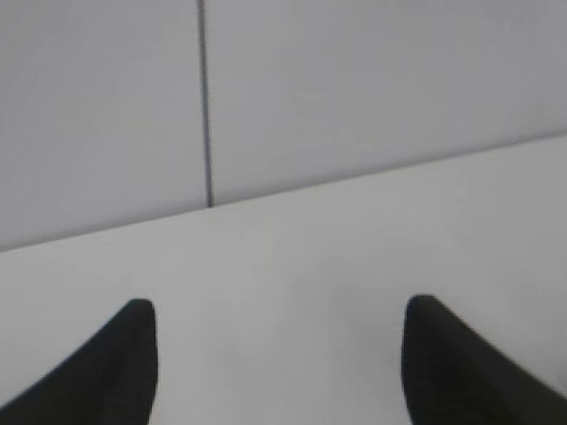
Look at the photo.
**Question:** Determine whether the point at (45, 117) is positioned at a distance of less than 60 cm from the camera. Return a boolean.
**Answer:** True

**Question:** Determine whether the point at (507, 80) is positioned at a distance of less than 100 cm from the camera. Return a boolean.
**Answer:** True

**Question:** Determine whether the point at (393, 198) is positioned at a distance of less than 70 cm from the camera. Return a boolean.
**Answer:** True

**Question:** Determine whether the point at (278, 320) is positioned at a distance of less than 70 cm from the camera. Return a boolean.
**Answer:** True

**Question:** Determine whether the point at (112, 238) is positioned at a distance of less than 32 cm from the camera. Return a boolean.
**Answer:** False

